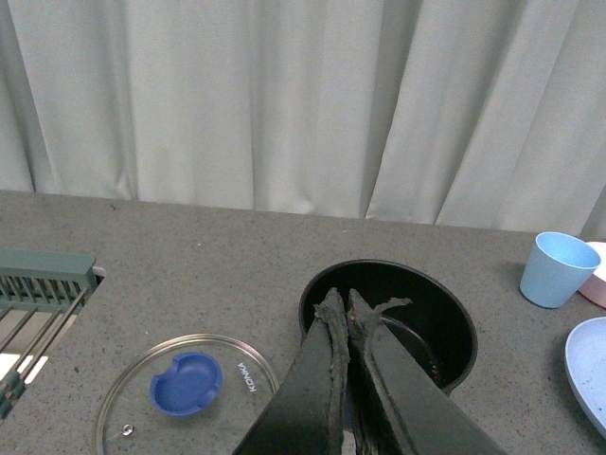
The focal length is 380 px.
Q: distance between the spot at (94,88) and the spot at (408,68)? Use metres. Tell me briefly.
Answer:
Close to 0.463 meters.
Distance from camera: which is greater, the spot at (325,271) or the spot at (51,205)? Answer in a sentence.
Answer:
The spot at (51,205) is the more distant one.
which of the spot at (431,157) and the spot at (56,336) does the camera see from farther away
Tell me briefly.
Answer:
Looks like the spot at (431,157).
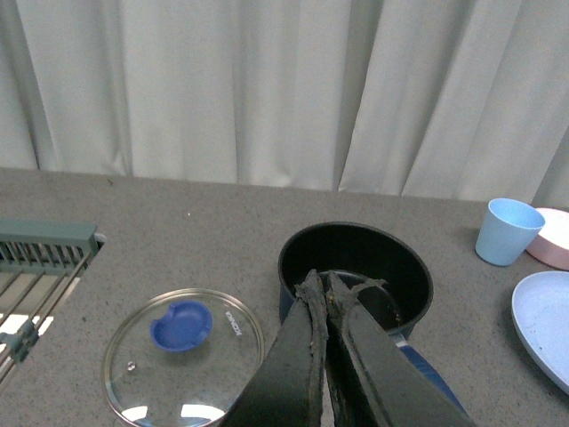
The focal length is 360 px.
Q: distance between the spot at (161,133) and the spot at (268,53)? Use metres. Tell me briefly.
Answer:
Close to 0.241 meters.
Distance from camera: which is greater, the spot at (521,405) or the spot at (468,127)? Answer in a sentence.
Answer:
The spot at (468,127) is the more distant one.
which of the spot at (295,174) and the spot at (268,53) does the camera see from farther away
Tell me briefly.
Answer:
Looks like the spot at (295,174).
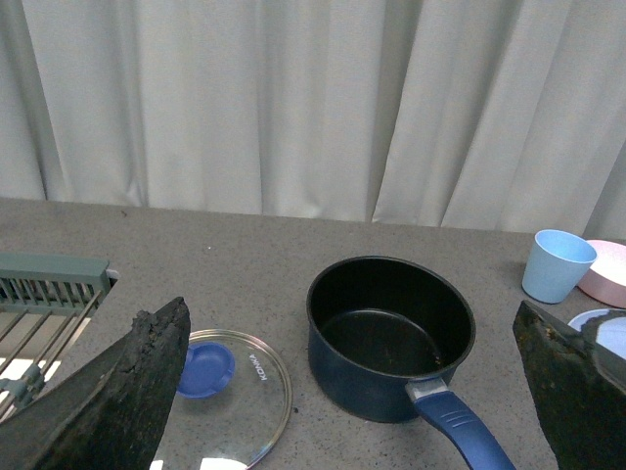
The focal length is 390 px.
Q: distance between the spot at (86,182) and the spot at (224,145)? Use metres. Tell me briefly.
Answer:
Close to 0.270 meters.
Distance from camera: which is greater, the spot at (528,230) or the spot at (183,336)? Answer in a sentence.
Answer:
The spot at (528,230) is the more distant one.
